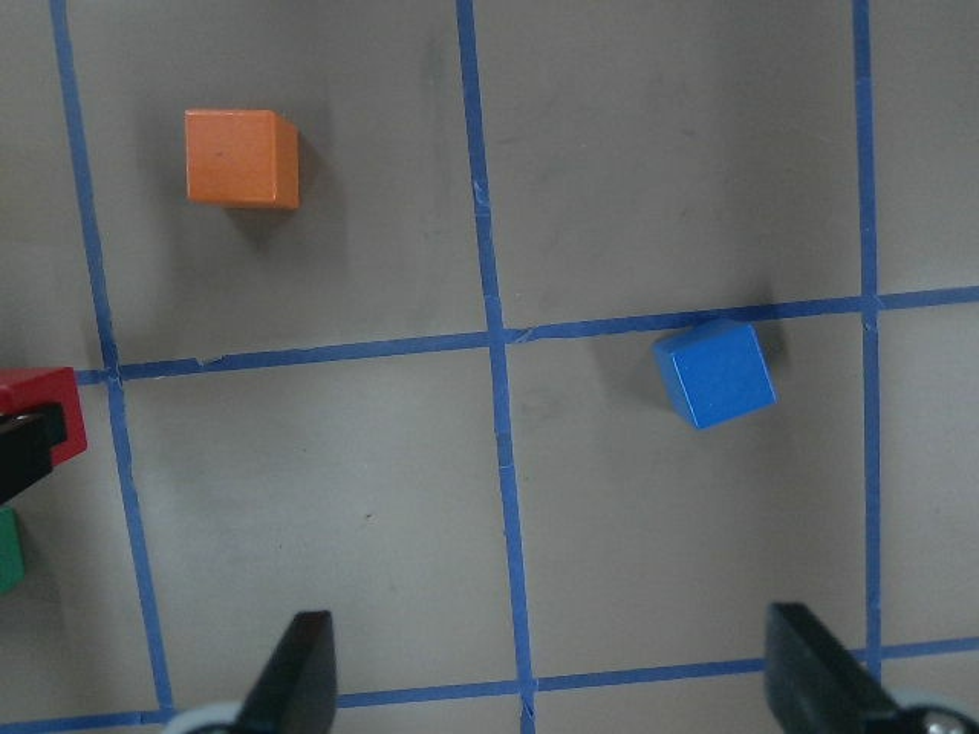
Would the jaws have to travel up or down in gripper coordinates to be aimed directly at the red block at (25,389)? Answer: up
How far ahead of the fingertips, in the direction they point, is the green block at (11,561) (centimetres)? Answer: 28.8 centimetres
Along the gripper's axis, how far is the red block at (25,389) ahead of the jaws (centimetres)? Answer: 20.7 centimetres
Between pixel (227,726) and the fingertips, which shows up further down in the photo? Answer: pixel (227,726)
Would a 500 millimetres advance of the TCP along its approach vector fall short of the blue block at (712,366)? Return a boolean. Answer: false
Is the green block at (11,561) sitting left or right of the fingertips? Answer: left
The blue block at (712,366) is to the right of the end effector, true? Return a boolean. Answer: true
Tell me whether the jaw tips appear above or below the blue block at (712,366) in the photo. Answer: below
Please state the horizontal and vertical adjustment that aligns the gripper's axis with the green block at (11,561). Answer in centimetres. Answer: left 32.4 centimetres and down 9.5 centimetres
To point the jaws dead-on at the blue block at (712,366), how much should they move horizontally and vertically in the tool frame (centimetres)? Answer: right 11.2 centimetres and up 3.6 centimetres
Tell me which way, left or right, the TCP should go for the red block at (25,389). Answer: left
